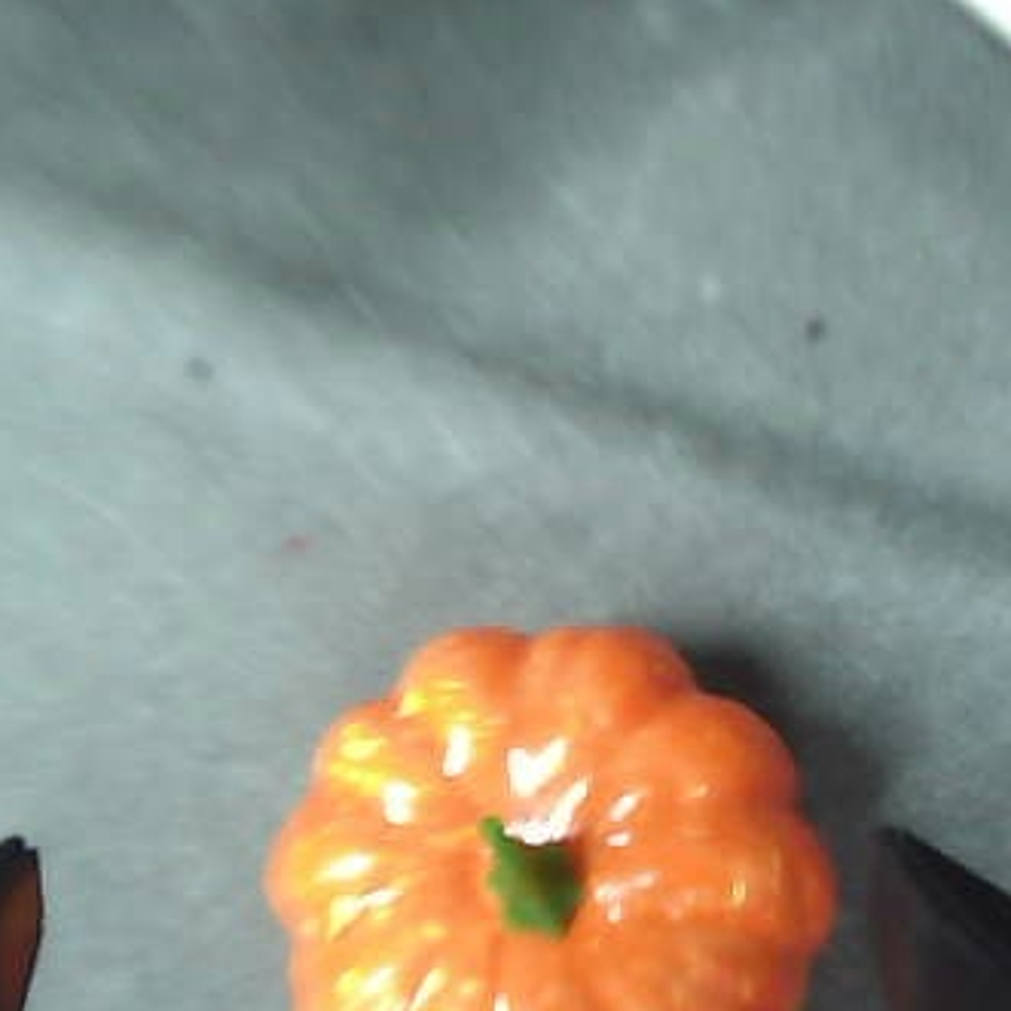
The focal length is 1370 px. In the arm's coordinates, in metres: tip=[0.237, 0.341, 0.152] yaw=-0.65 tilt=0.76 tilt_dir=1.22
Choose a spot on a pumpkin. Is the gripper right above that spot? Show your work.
Pumpkin: at (554, 905)
Where the gripper would land: (567, 926)
Gap right in the image ≈ -0.002 m
Gap up in the image ≈ 0.002 m
Image right, in the arm's axes = (cos(yaw), sin(yaw)) = (cos(-0.65), sin(-0.65)) = (0.796, -0.605)
Image up, in the arm's axes = (-sin(yaw), cos(yaw)) = (0.605, 0.796)
Move = gap right * image right + gap up * image up = -0.002 * (0.796, -0.605) + 0.002 * (0.605, 0.796) = (0.000, 0.003) m
Goal = tip + move = (0.237, 0.341) + (0.000, 0.003) = (0.237, 0.344) m
Distance to move = sqrt(0.000^2 + 0.003^2) = 0.003 m
Lined up (within 0.02 m)? 0.003 < 0.02, so yes
